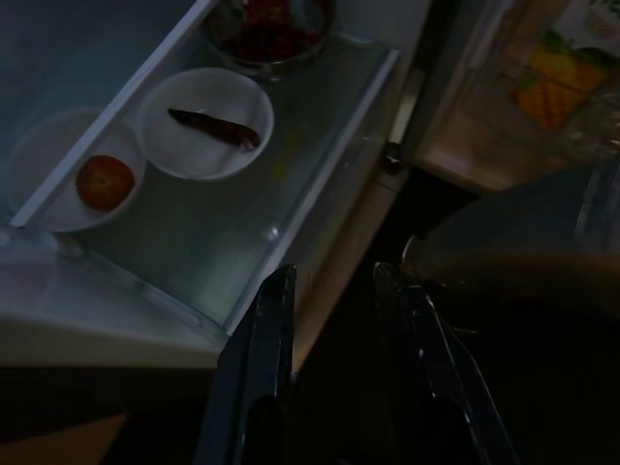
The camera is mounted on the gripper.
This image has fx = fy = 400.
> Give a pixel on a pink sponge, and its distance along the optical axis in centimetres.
I don't see any pink sponge in this image.
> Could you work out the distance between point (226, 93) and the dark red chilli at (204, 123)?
Roughly 4.2 cm.
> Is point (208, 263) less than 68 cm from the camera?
yes
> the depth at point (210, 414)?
6.5 cm from the camera.
